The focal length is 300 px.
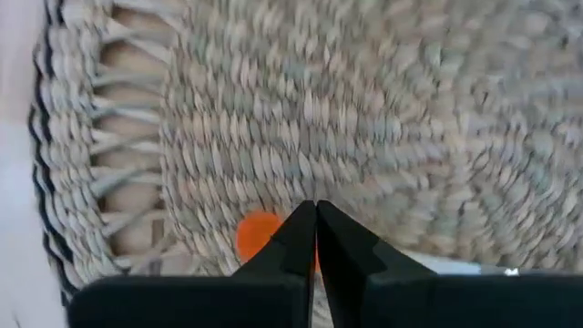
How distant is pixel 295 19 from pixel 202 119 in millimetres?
63

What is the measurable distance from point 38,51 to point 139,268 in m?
0.112

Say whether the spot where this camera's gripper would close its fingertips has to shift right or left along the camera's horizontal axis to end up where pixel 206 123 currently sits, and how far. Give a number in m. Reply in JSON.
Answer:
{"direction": "left", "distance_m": 0.050}

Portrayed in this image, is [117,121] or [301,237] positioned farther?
[117,121]

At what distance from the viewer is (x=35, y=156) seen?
0.137 m

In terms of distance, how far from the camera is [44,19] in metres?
0.136

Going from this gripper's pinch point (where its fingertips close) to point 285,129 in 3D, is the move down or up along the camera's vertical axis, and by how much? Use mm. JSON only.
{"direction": "up", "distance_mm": 34}

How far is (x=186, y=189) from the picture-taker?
0.448 ft

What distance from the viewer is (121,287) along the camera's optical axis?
0.108 feet

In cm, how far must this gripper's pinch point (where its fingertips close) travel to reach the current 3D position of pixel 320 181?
2.8

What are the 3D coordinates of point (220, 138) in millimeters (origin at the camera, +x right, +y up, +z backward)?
(-33, 12, -136)

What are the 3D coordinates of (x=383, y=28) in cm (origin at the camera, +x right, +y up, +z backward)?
(4.3, 6.3, -13.5)

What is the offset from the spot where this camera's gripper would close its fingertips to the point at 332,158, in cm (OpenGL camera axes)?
(0.8, 2.2, -2.6)

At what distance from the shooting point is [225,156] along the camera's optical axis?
0.136 metres

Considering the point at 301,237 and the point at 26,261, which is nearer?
the point at 301,237

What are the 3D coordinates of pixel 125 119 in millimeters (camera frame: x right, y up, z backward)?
(-79, 21, -138)

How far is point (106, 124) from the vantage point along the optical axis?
0.138 metres

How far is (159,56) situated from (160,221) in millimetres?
78

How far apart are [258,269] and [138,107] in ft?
0.369

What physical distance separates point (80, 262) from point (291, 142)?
0.381 feet

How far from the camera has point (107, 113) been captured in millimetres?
137

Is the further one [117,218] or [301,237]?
[117,218]

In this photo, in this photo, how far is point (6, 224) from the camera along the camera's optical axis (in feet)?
0.462

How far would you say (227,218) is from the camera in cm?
13.8

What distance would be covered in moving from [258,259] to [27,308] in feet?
0.510
